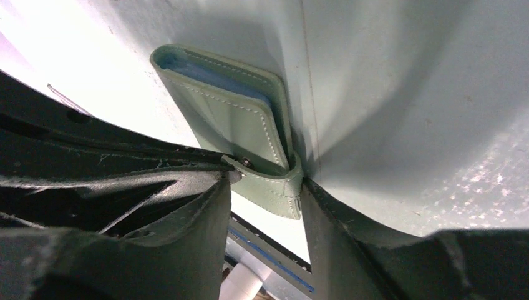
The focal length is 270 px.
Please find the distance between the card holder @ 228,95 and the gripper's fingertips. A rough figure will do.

6 cm

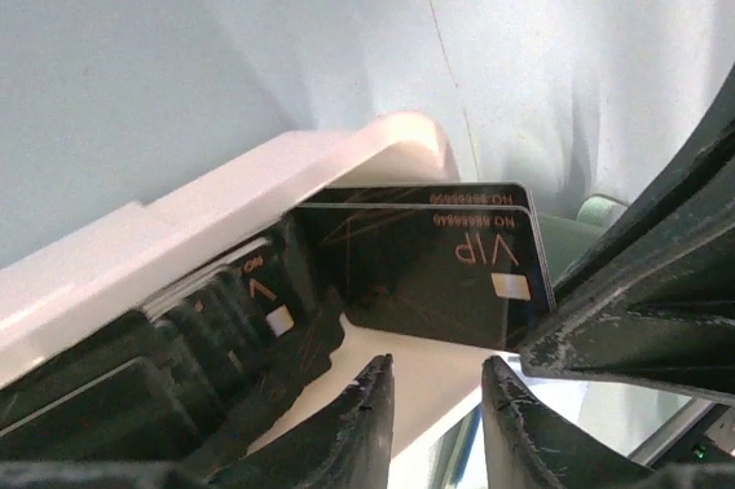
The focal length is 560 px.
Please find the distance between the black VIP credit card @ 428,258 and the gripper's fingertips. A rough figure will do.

3 cm

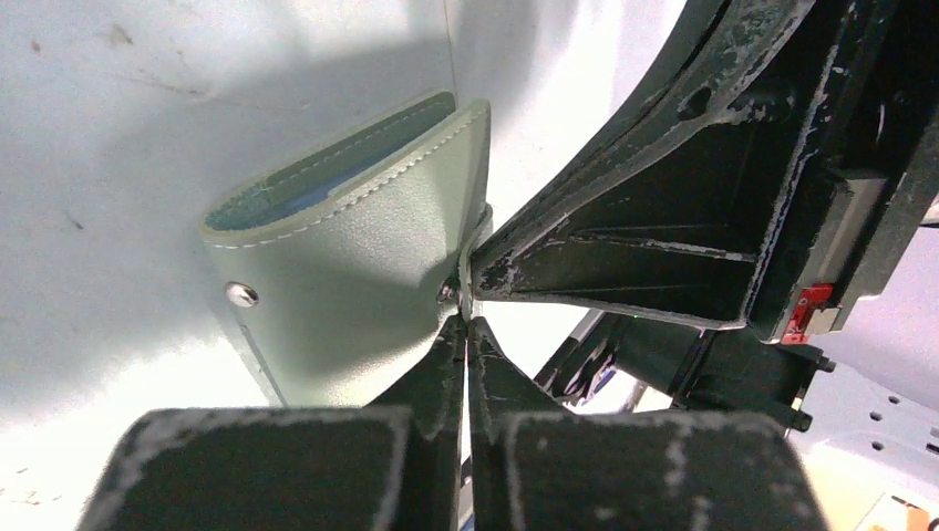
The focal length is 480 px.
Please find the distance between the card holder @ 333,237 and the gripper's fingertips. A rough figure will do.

6 cm

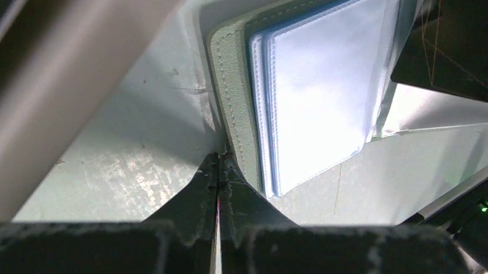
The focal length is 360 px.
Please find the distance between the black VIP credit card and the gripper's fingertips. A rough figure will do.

11 cm

